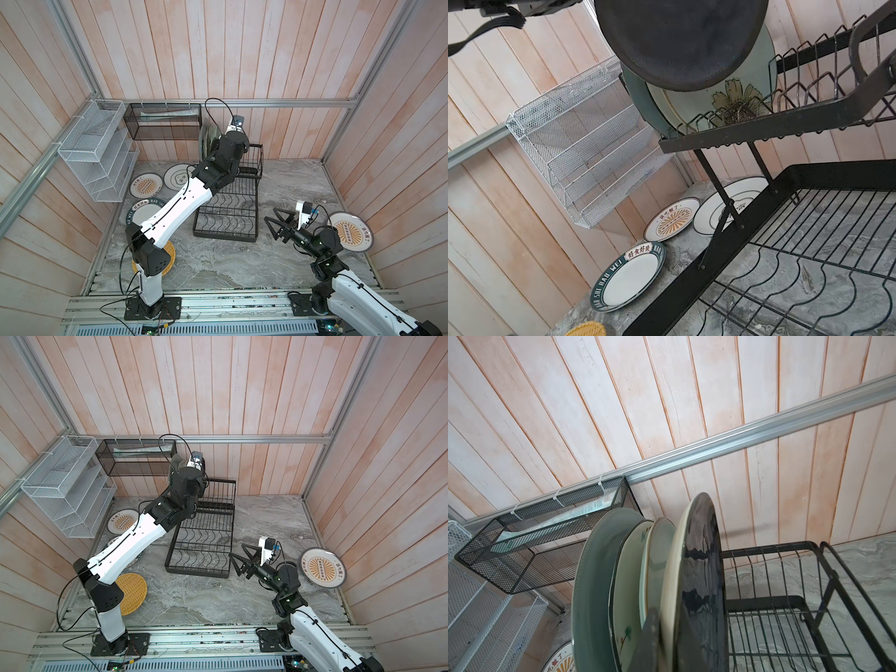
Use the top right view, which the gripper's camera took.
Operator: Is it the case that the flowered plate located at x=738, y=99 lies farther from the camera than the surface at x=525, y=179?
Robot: No.
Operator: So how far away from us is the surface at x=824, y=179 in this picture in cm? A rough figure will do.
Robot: Somewhere near 51 centimetres.
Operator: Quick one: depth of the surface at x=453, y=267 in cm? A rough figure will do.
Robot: The camera is 63 centimetres from the surface at x=453, y=267.
